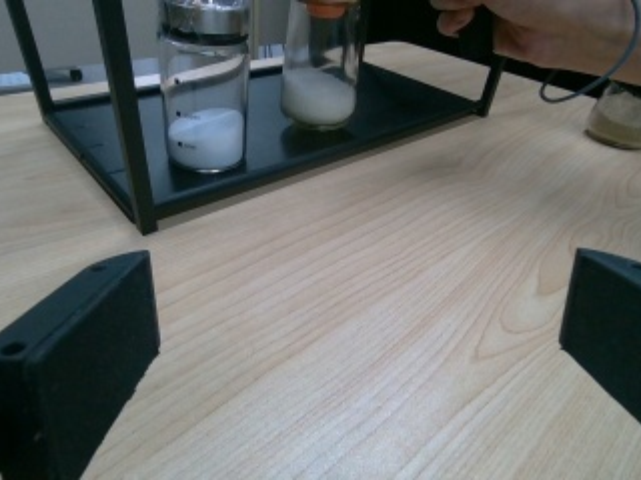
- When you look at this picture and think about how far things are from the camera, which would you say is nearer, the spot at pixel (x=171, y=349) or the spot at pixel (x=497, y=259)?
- The spot at pixel (x=171, y=349).
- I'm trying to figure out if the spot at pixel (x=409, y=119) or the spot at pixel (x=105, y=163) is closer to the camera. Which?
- The spot at pixel (x=105, y=163).
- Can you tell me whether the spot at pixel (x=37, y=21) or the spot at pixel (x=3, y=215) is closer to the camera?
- The spot at pixel (x=3, y=215).
